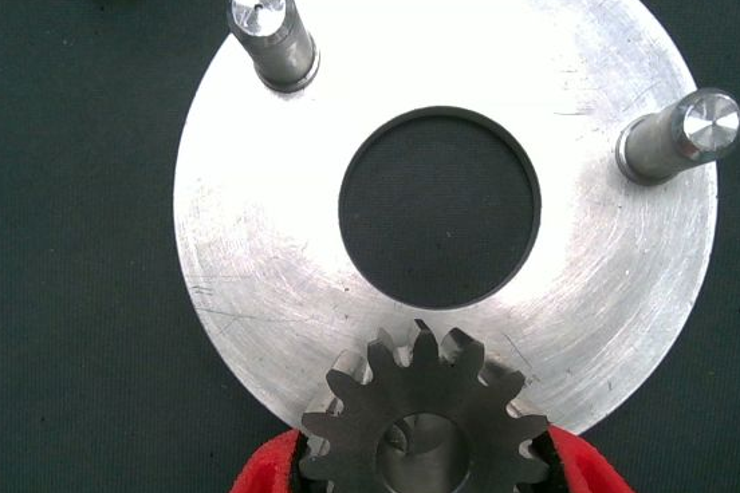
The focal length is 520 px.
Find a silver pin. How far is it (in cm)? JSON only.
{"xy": [691, 133], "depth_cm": 10.3}
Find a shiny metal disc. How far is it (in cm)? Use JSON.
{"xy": [563, 66], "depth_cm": 12.8}
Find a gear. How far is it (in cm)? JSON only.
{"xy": [420, 453], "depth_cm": 9.5}
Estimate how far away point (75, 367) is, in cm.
14.7
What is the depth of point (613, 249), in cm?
13.1
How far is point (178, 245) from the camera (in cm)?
13.7
